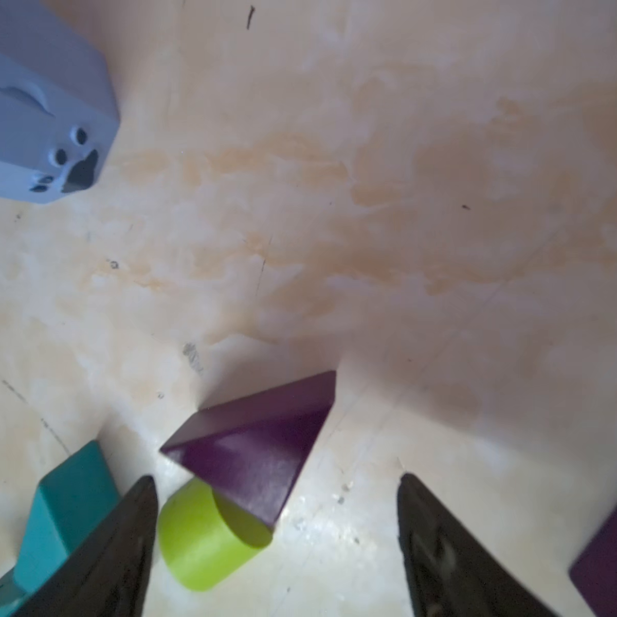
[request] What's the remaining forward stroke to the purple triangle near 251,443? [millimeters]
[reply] 12 mm.
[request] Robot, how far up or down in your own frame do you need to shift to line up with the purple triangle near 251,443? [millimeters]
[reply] 8 mm up.
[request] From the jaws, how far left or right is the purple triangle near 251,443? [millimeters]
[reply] 6 mm to the left.
